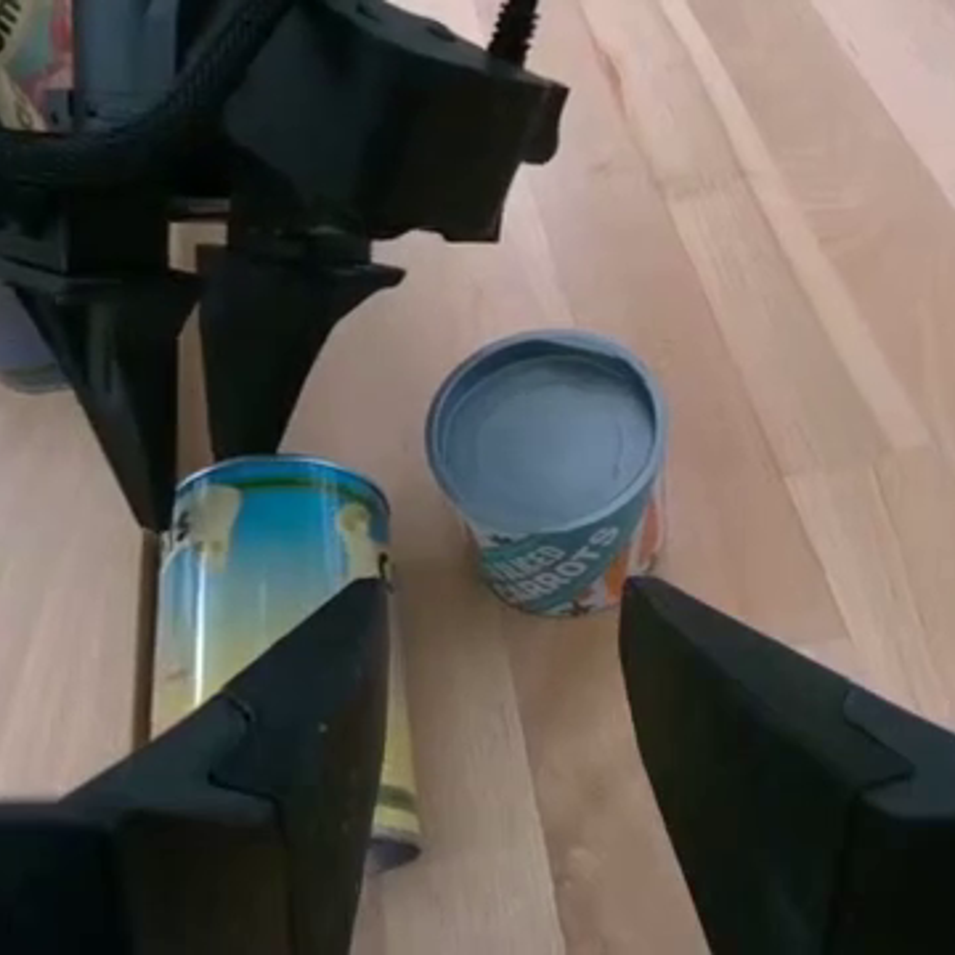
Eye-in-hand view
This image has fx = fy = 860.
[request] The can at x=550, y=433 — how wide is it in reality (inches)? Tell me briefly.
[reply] About 2.3in.
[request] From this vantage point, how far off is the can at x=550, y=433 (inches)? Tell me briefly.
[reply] It's about 9.3in away.
